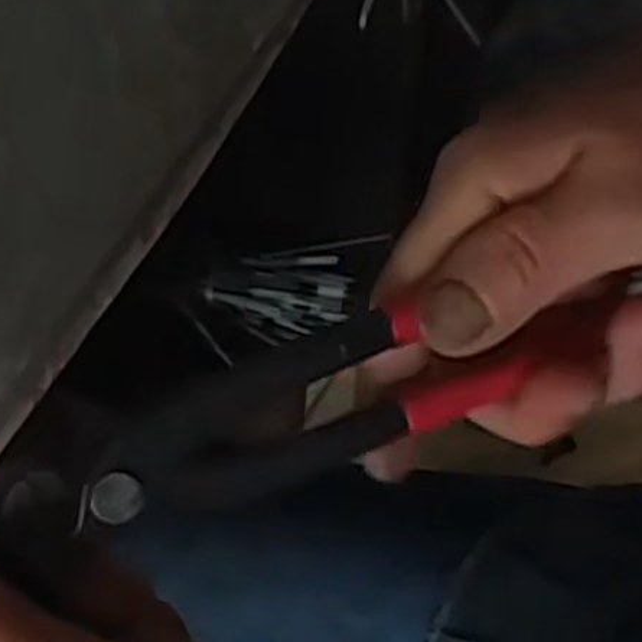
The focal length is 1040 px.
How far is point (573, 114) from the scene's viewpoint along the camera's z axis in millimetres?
1090

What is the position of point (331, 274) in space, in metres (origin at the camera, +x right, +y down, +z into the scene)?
(0.011, -0.055, 1.242)

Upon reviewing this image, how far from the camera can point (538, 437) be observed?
275 mm

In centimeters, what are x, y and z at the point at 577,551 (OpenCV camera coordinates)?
(11.4, 10.3, 47.1)

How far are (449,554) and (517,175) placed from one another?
0.265m

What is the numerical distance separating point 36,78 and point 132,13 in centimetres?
5.6

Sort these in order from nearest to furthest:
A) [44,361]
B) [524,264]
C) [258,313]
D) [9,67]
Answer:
[524,264] < [44,361] < [9,67] < [258,313]

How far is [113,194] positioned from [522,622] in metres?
0.255

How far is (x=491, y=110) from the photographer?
1098 millimetres

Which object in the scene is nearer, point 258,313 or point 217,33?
point 217,33

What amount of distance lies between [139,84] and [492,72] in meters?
0.688

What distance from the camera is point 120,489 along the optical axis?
229mm

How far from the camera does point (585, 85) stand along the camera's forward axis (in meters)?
1.063

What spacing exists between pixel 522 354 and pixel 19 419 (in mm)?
180

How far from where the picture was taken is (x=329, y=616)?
479 millimetres

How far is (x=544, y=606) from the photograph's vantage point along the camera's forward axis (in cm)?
46.1

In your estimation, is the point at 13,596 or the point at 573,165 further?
the point at 573,165

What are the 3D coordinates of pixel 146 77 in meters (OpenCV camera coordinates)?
(-0.072, -0.100, 0.425)

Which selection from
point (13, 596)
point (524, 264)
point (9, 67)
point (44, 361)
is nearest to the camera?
point (13, 596)

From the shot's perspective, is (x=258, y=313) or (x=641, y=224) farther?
(x=258, y=313)

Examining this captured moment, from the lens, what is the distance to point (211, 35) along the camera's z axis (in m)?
0.432

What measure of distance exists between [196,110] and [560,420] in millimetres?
216

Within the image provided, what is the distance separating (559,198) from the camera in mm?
248
